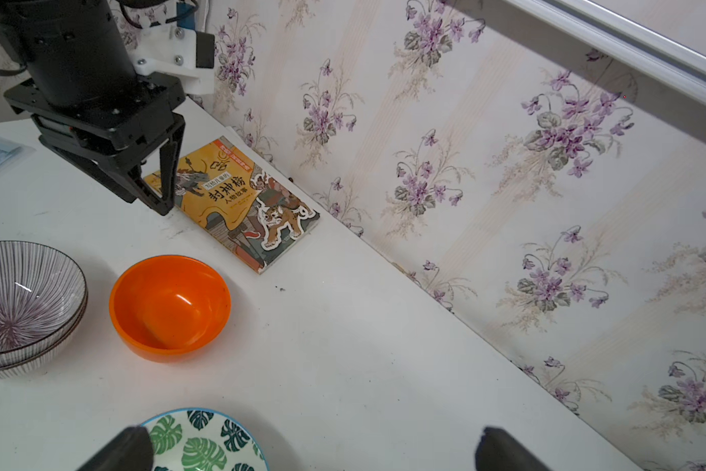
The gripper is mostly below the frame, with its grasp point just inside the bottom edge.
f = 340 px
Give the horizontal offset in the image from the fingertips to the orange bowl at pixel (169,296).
Roughly 15.7 cm left.
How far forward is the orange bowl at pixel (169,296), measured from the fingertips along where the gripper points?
Approximately 25.8 cm.
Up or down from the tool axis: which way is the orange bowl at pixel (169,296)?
It's down.
